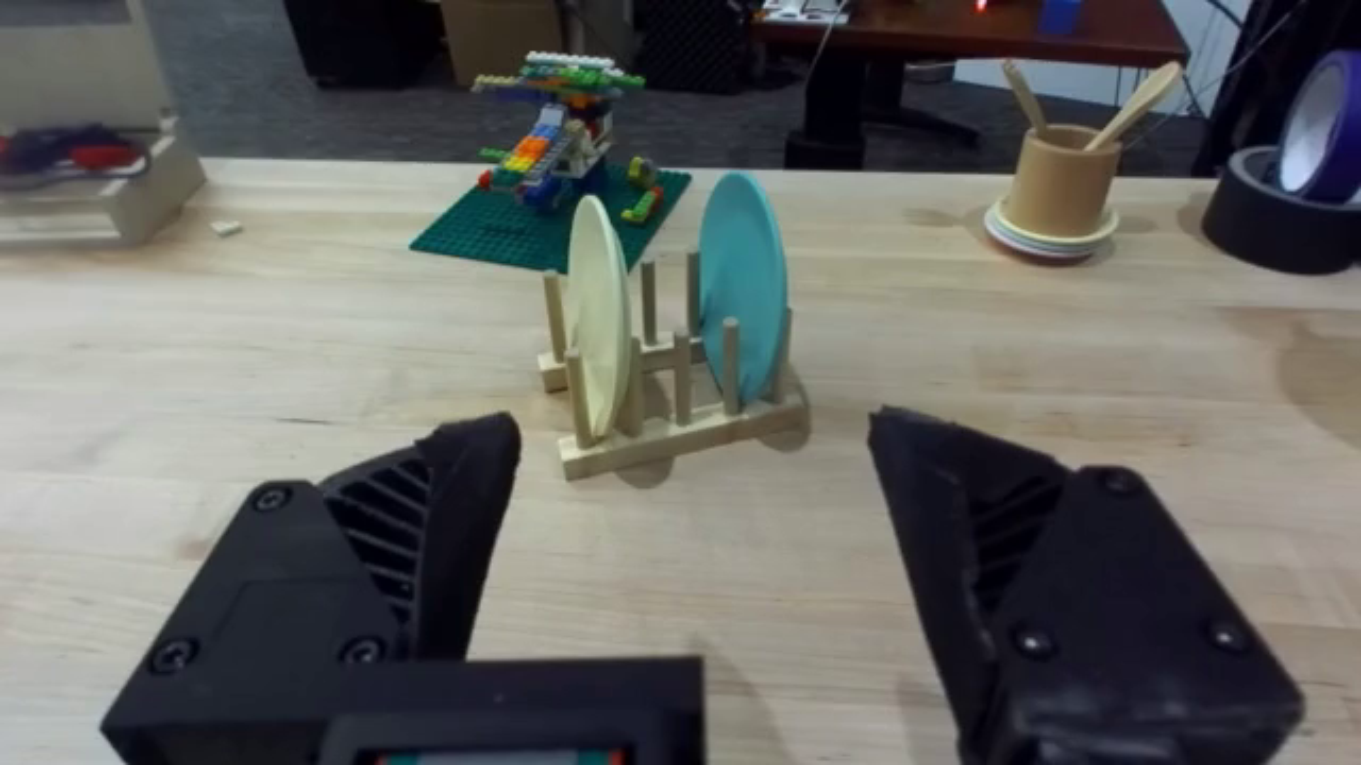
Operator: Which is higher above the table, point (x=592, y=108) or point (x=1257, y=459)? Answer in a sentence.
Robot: Of point (x=592, y=108) and point (x=1257, y=459), point (x=592, y=108) is higher.
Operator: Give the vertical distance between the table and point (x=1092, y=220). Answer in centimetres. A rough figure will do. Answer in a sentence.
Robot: Point (x=1092, y=220) is 3 centimeters above the table.
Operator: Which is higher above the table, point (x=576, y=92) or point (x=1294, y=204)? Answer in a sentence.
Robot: Of point (x=576, y=92) and point (x=1294, y=204), point (x=576, y=92) is higher.
